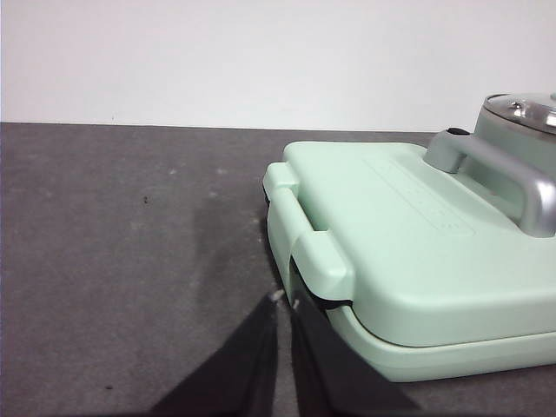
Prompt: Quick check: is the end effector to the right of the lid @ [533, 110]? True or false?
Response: false

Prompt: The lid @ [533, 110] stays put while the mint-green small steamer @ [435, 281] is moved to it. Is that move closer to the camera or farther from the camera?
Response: farther

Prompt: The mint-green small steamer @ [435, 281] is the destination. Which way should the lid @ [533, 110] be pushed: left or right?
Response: left

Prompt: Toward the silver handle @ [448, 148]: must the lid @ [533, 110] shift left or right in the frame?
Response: left

